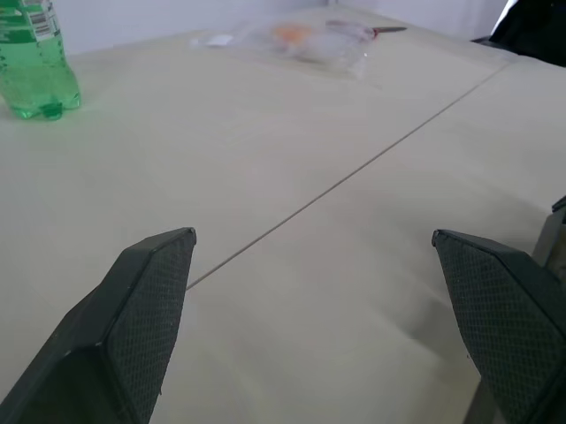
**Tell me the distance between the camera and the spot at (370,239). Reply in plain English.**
0.232 m from the camera.

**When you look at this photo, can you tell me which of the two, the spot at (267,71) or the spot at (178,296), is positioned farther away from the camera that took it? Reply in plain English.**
Looks like the spot at (267,71).

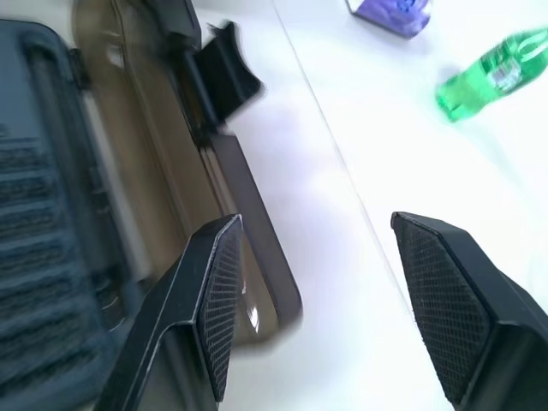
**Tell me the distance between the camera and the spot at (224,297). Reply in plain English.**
0.077 m from the camera.

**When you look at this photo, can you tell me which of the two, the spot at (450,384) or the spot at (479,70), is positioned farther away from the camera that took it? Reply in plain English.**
Looks like the spot at (479,70).

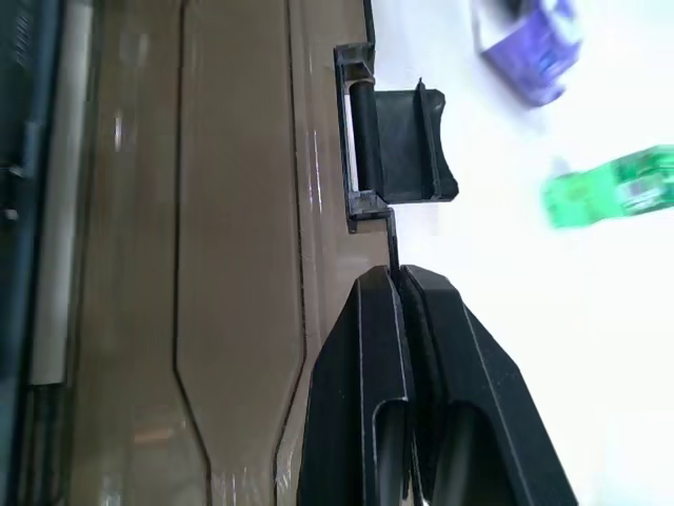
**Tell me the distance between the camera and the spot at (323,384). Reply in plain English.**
0.062 m from the camera.

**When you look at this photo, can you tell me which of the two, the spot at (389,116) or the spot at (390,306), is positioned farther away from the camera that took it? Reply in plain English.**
Looks like the spot at (389,116).

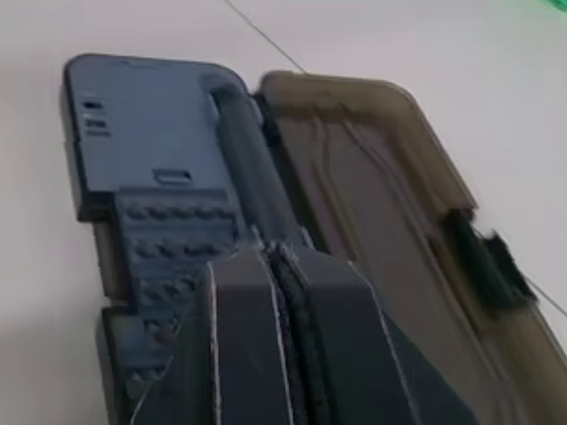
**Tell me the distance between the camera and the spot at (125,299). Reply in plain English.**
0.228 m from the camera.

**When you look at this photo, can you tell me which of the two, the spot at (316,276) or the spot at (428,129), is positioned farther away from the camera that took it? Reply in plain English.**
Looks like the spot at (428,129).

